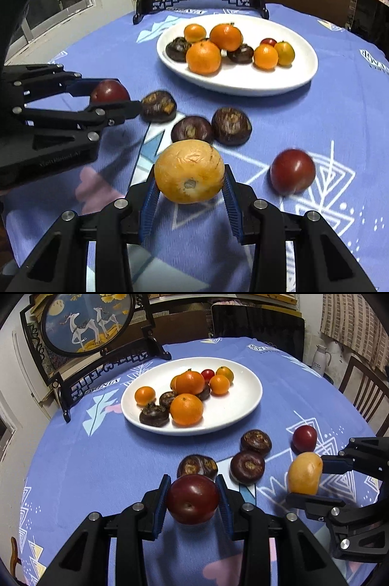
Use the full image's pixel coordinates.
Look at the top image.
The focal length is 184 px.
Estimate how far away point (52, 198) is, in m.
0.14
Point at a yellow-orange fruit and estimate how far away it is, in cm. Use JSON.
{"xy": [189, 171], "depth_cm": 9.5}
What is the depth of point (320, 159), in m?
0.15
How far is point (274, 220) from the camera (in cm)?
6.3
